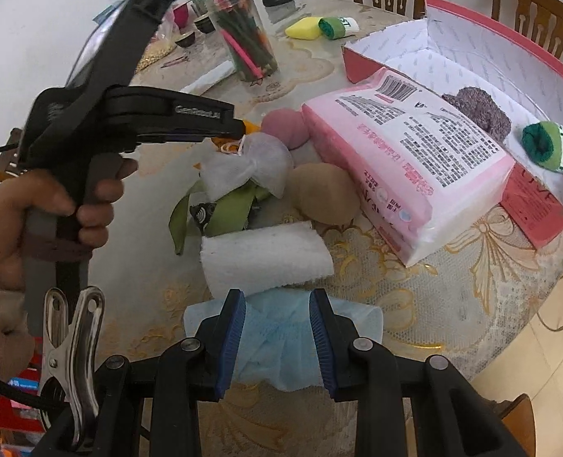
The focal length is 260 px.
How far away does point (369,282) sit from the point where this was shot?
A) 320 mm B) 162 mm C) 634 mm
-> B)
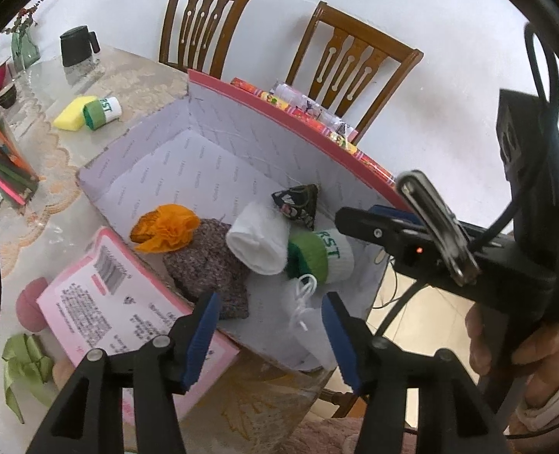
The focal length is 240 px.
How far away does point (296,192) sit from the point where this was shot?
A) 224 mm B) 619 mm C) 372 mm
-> A)
